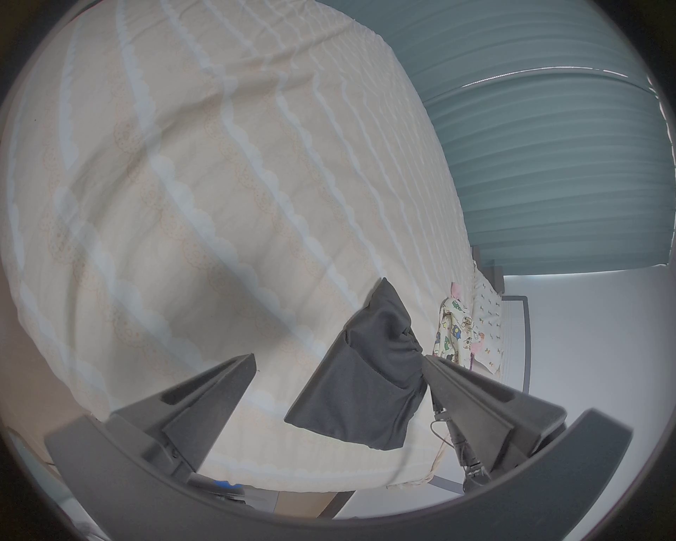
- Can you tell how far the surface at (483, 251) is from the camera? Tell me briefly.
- The surface at (483, 251) sits about 146.4 centimetres away.
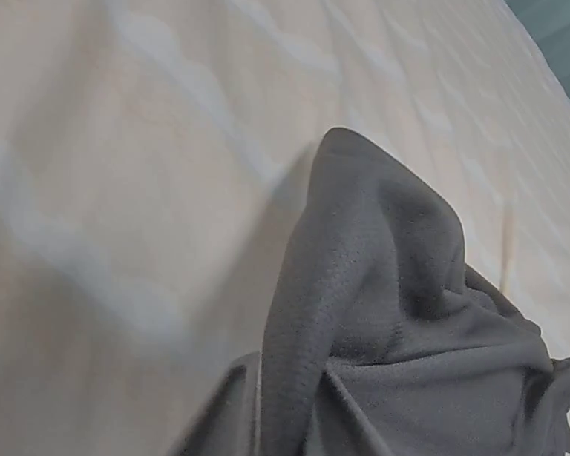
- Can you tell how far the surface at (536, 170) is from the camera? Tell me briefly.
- The surface at (536, 170) sits about 45.1 centimetres away.
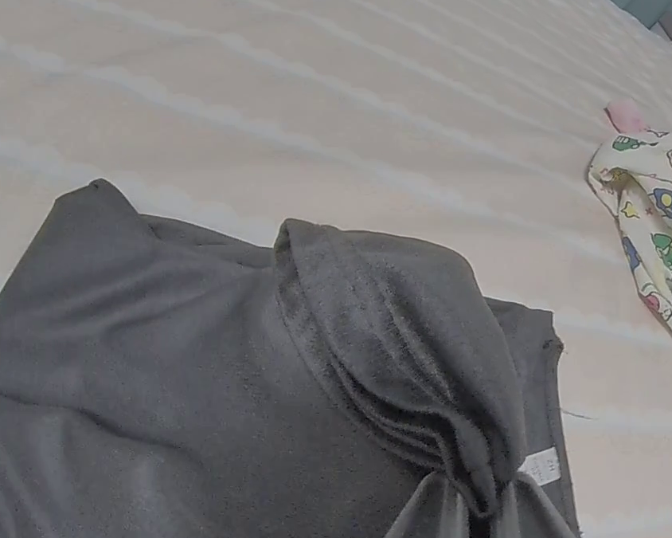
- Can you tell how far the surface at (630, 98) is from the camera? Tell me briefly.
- The surface at (630, 98) sits about 52.3 centimetres away.
